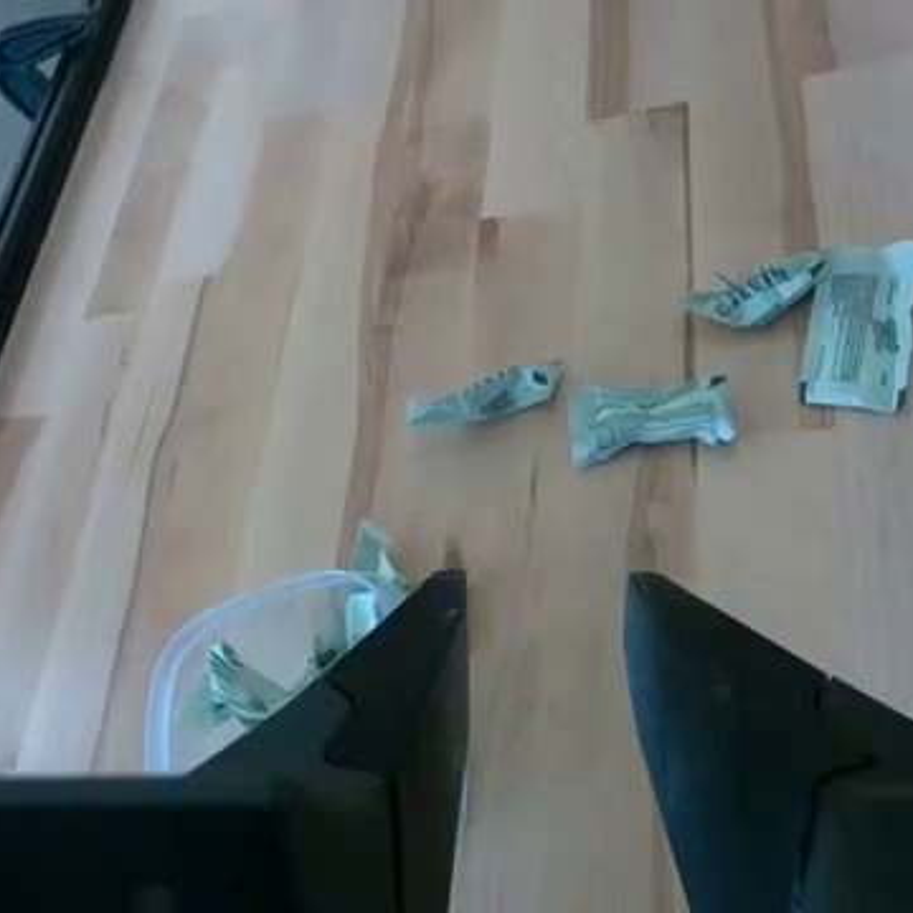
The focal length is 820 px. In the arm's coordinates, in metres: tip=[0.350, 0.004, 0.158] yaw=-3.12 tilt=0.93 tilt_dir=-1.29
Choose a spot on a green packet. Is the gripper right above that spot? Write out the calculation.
Green packet: at (858, 338)
Spot straight below the gripper: (686, 791)
Gap right in the picture ≈ 0.074 m
Gap up in the picture ≈ 0.130 m
Picture right, in the arm's axes = (cos(yaw), sin(yaw)) = (cos(-3.12), sin(-3.12)) = (-1.000, -0.022)
Picture up, in the arm's axes = (-sin(yaw), cos(yaw)) = (0.022, -1.000)
Move = gap right × picture right + gap up × picture up = 0.074 × (-1.000, -0.022) + 0.130 × (0.022, -1.000) = (-0.071, -0.132) m
Goal = tip + move = (0.350, 0.004) + (-0.071, -0.132) = (0.279, -0.128) m
Distance to move = √((-0.071)² + (-0.132)²) = 0.150 m
Lined up (within 0.02 m)? 0.150 ≥ 0.02, so no
